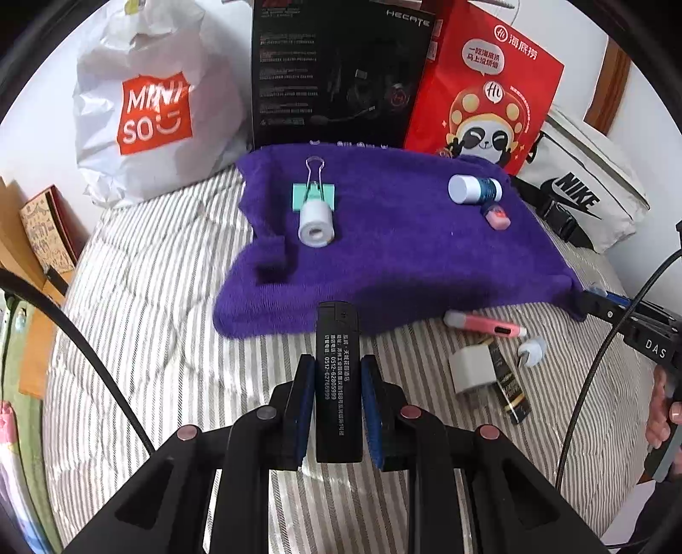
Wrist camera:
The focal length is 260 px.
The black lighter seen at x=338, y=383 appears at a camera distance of 111 mm.
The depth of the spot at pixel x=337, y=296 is 164 mm.
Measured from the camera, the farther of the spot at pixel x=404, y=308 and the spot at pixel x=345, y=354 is the spot at pixel x=404, y=308.
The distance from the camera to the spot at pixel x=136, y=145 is 175 mm.
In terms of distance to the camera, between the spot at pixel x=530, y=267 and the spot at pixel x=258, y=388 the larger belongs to the spot at pixel x=530, y=267.
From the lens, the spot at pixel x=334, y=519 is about 117 mm away.
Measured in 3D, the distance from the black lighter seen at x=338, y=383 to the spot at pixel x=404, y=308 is 88 mm.
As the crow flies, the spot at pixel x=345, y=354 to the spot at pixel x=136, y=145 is 280 mm.
